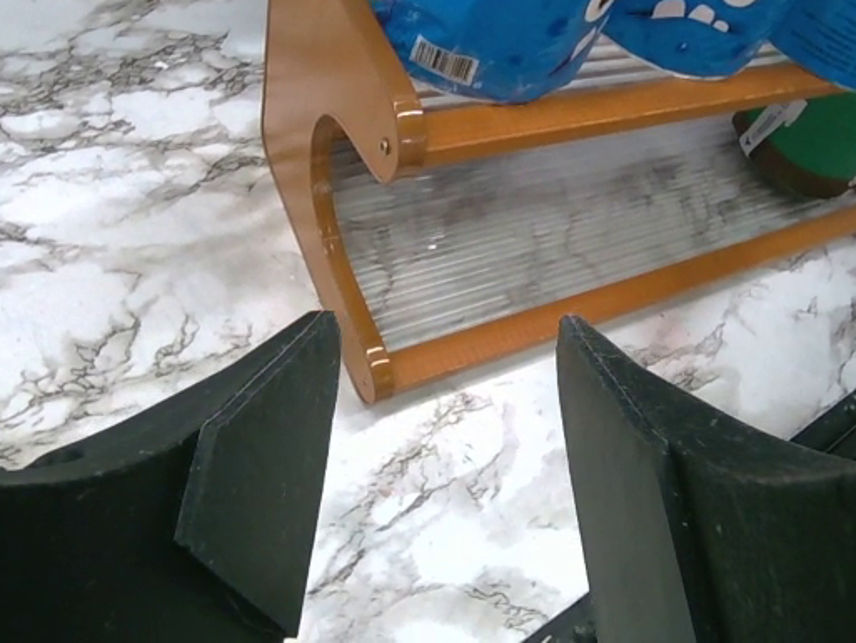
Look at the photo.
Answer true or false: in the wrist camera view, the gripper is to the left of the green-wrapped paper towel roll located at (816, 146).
true
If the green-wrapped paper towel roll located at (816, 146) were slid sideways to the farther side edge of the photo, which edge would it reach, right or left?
left
